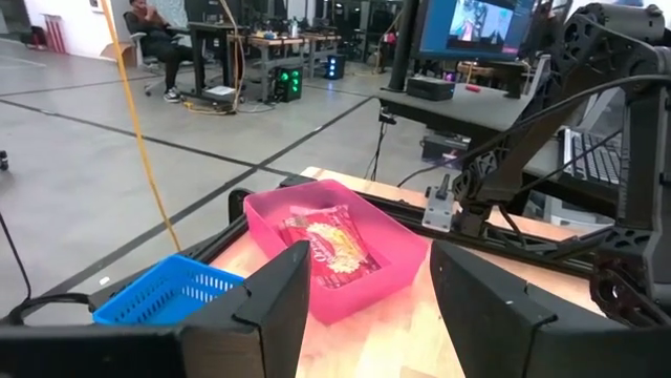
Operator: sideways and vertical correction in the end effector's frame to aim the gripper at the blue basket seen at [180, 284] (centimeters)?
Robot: left: 21.0, down: 19.9
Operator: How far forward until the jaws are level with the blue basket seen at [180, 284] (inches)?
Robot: 10.4
